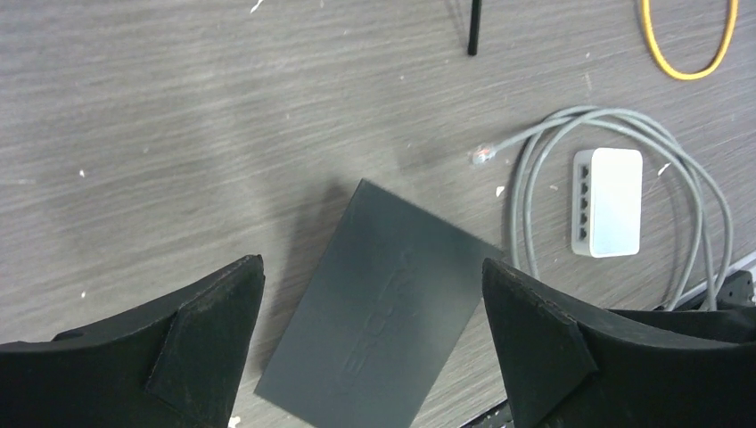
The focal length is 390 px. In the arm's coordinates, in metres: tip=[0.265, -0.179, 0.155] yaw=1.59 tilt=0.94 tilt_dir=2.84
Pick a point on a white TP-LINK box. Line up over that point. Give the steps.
White TP-LINK box: pixel (607, 168)
Where the gripper would land: (299, 241)
Offset right in the image ≈ 0.286 m
Offset up in the image ≈ 0.064 m
Image right, in the arm's axes = (cos(yaw), sin(yaw)) = (cos(1.59), sin(1.59)) = (-0.019, 1.000)
Image up, in the arm's axes = (-sin(yaw), cos(yaw)) = (-1.000, -0.019)
Move = offset right × image right + offset up × image up = 0.286 × (-0.019, 1.000) + 0.064 × (-1.000, -0.019) = (-0.069, 0.285) m
Target = tip + move = (0.265, -0.179) + (-0.069, 0.285) = (0.196, 0.106) m
Distance to move = √((-0.069)² + 0.285²) = 0.293 m
Already lined up (within 0.02 m)? 0.293 ≥ 0.02, so no
